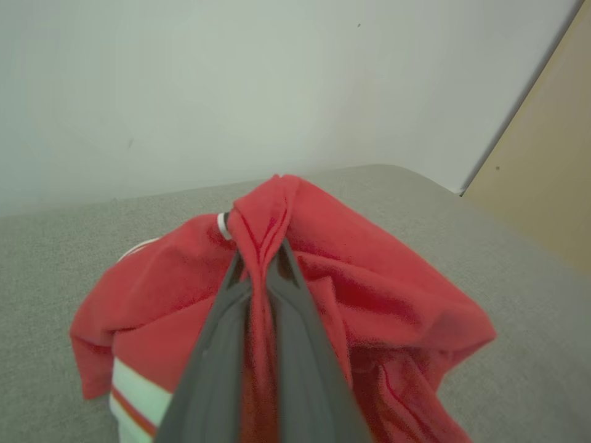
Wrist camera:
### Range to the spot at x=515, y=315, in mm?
About 305mm.

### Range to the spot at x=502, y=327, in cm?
Depth: 28.5cm.

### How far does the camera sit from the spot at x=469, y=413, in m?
Approximately 0.205m.

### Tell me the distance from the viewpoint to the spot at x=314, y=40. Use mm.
496mm from the camera.

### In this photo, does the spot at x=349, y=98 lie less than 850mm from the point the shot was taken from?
yes

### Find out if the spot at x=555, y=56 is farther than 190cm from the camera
no

